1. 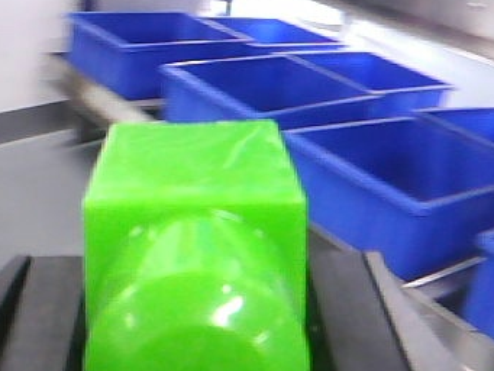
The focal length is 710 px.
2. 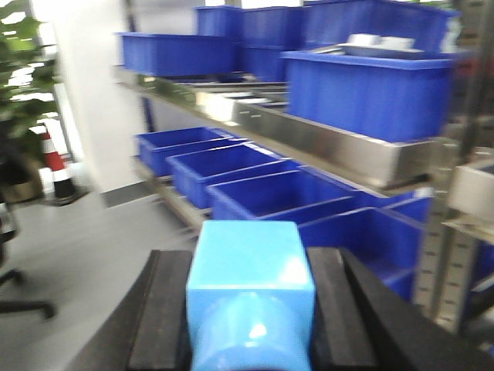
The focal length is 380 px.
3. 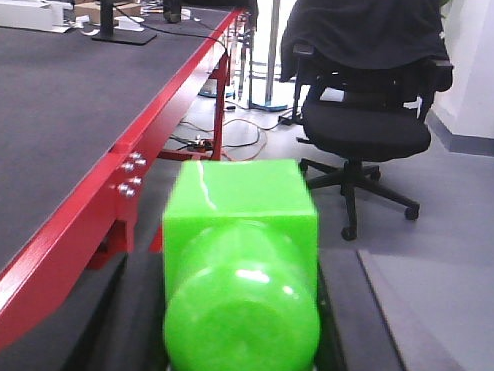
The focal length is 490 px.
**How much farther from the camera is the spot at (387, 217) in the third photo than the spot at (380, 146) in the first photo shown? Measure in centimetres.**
34.2

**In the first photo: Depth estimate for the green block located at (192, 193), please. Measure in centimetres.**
9.6

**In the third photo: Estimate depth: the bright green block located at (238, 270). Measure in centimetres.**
8.4

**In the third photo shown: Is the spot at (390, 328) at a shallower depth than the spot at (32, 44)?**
Yes.

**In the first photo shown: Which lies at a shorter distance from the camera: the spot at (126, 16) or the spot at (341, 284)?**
spot at (341, 284)

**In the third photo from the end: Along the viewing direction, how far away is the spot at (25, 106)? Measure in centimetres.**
229.3

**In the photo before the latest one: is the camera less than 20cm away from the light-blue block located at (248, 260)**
Yes.

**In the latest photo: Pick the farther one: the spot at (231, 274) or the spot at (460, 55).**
spot at (460, 55)

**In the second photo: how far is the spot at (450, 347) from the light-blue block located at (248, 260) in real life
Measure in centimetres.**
4.8

